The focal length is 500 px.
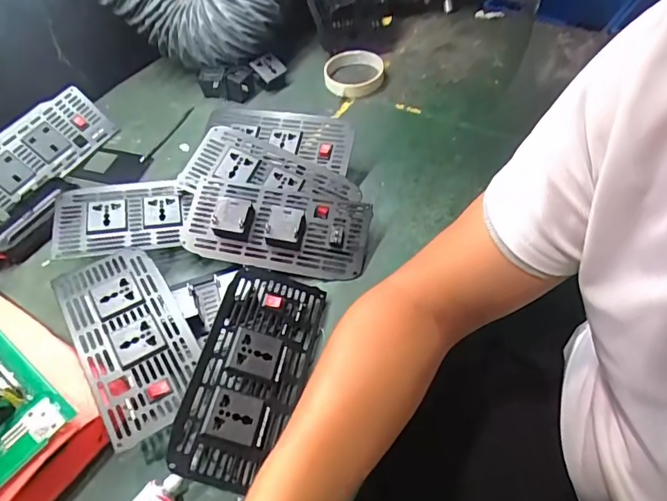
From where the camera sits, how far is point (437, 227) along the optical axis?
537 millimetres

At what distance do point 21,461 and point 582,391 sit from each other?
1.498 ft

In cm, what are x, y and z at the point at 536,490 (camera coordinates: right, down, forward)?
(21.7, 25.7, 53.2)

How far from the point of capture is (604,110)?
0.850 ft

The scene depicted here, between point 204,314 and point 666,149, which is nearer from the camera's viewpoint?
point 666,149

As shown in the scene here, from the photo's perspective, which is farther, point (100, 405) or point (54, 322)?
point (54, 322)

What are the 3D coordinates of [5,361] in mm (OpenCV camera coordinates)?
(-266, 90, 403)

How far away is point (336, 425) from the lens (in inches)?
12.09

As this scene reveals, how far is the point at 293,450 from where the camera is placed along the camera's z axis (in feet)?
0.949

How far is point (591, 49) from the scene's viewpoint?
2.371 feet

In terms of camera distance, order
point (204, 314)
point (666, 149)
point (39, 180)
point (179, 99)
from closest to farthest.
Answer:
1. point (666, 149)
2. point (204, 314)
3. point (39, 180)
4. point (179, 99)

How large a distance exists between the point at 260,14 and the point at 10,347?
0.470 m

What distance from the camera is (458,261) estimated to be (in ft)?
1.203

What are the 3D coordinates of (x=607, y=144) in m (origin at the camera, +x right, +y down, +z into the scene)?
(0.143, -0.055, 0.260)

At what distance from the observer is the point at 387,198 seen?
565 mm

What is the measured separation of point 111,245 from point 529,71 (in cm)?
58.3

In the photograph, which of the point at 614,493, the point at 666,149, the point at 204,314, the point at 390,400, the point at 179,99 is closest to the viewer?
the point at 666,149

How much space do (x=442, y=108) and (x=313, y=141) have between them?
184 millimetres

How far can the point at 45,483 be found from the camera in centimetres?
39.7

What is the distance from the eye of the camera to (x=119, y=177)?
0.625m

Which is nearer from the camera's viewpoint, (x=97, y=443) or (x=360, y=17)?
(x=97, y=443)

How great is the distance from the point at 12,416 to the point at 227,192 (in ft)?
0.897

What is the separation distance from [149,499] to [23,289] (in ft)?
0.932
